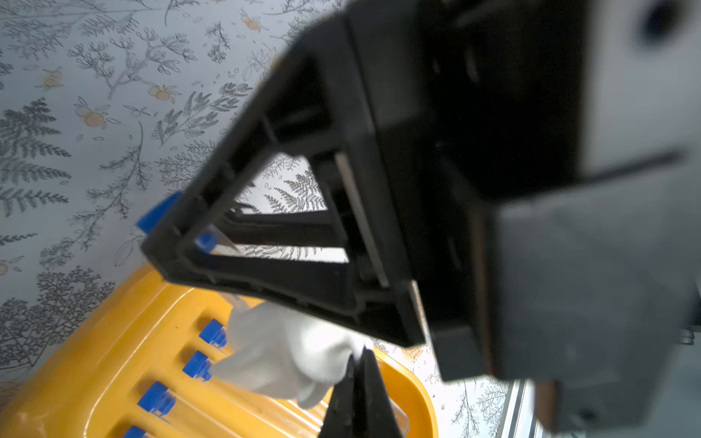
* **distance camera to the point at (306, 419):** 8.4 in.
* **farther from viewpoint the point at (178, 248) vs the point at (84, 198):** The point at (84, 198).
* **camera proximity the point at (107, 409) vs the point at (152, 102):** The point at (107, 409).
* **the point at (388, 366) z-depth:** 7.5 in.
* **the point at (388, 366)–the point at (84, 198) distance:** 10.7 in.
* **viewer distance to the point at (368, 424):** 2.5 in.
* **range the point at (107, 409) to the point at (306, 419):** 5.5 in.
